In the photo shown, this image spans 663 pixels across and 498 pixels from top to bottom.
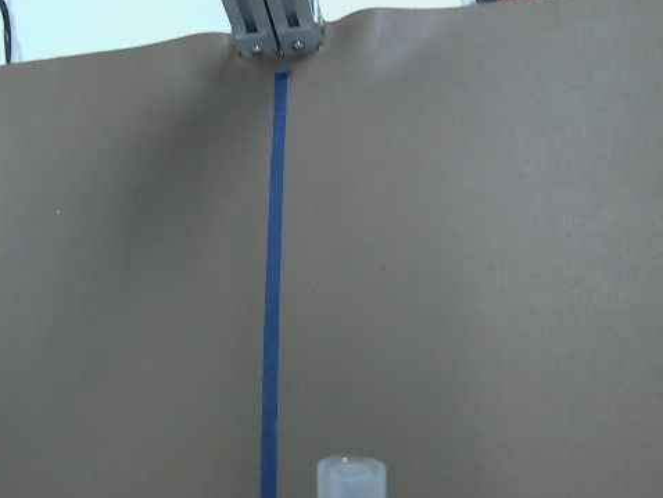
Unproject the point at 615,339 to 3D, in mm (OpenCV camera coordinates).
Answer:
(164, 52, 380)

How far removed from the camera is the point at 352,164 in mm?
458

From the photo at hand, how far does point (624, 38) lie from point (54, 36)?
590 millimetres

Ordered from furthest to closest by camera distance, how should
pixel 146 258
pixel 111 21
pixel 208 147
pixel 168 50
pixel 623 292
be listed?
1. pixel 111 21
2. pixel 168 50
3. pixel 208 147
4. pixel 146 258
5. pixel 623 292

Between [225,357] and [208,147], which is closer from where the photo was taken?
[225,357]

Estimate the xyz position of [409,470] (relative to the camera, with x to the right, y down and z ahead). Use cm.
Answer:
(4.4, 12.6, 36.5)

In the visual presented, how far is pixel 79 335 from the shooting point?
43.3 centimetres

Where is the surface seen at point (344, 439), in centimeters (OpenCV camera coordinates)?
(0.8, 11.2, 37.7)

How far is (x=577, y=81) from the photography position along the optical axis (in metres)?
0.458

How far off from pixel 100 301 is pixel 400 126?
9.70 inches

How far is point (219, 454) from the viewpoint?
0.384 metres

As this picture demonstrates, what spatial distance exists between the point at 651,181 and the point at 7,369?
0.445 metres

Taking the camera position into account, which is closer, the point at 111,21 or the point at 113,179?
the point at 113,179

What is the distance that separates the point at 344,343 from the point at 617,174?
20.8 cm

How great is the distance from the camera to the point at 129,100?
0.515m

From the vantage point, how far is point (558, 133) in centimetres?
44.3

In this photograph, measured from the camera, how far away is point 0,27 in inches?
29.16

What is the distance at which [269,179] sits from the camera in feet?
1.518

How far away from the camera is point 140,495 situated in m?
0.380

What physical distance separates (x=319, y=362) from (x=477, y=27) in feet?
0.920

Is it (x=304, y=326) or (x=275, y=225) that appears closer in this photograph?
(x=304, y=326)

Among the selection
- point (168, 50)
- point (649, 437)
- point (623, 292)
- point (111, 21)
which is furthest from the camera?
point (111, 21)

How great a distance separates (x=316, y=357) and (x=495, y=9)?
29.9 cm
